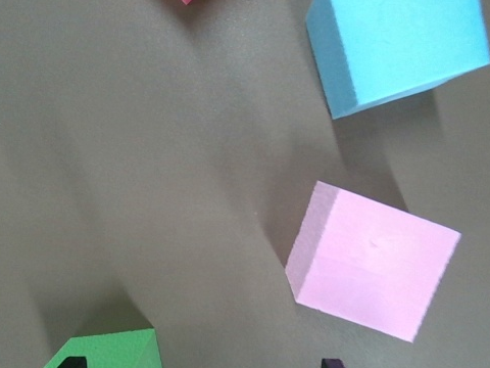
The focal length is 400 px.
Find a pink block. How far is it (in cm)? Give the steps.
Location: (366, 263)
Opposite edges: (348, 319), (389, 206)
Size in pixels = sqrt((389 - 348)^2 + (319 - 206)^2) = 120 px
Actual size: about 5.9 cm
Distance from the camera = focal length * actual size / size in pixels = 400 * 5.9 / 120 = 19.7 cm
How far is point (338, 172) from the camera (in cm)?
24.3
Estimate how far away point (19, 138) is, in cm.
24.8
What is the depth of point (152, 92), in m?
0.24
